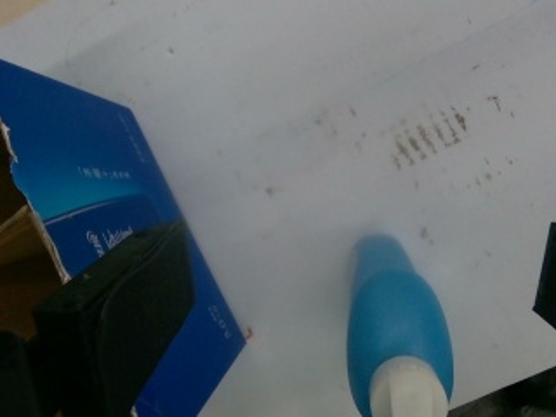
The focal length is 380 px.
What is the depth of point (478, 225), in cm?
33.6
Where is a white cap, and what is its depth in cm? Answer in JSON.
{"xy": [407, 391], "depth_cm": 14.9}
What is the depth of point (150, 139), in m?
0.347
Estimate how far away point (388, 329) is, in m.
0.174
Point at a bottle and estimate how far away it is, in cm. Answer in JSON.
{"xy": [400, 351], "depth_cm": 16.6}
